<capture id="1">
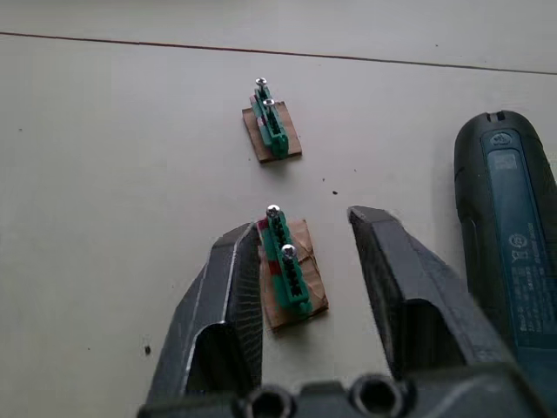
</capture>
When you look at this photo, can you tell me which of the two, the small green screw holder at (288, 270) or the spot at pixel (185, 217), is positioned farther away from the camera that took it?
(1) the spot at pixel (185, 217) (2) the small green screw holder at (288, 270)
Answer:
1
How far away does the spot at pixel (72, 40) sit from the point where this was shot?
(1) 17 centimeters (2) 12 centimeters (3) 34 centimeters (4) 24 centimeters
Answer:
4
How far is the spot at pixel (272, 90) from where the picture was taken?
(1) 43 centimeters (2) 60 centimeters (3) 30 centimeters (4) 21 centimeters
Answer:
4
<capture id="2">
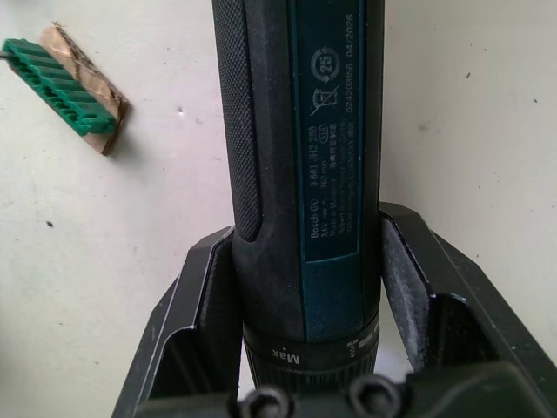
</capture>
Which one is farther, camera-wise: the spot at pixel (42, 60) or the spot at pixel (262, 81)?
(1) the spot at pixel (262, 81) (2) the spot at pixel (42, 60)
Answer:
2
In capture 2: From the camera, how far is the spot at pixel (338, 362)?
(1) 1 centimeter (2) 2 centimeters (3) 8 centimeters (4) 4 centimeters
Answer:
3
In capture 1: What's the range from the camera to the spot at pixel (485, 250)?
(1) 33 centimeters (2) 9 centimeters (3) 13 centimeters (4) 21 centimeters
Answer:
3
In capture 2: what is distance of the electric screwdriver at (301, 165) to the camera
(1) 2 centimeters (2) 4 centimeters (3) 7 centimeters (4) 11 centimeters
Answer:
3
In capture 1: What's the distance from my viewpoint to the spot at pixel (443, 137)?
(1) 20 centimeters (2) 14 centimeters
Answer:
1
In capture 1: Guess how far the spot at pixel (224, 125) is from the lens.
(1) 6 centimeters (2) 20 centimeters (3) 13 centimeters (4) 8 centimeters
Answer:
2
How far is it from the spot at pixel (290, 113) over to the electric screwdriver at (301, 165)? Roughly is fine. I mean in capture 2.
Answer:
1 centimeter
